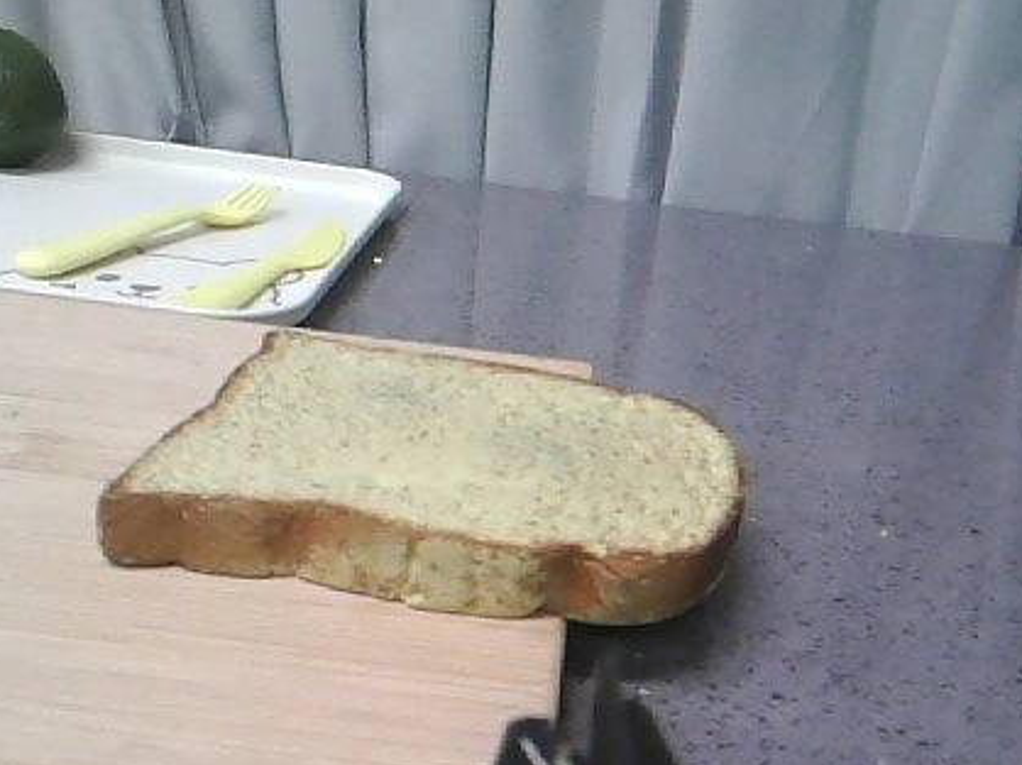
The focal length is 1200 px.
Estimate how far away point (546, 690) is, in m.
0.245
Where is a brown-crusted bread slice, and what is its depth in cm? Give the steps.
Pixel: (455, 485)
Edge pixels: (159, 439), (738, 523)
Apparent size = sqrt((738 - 159)**2 + (523 - 439)**2) = 585 px
Actual size ~ 14.0 cm
Distance = focal length * actual size / apparent size = 1200 * 14.0 / 585 = 28.7 cm
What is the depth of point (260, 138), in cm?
75.0
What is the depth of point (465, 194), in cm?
71.0
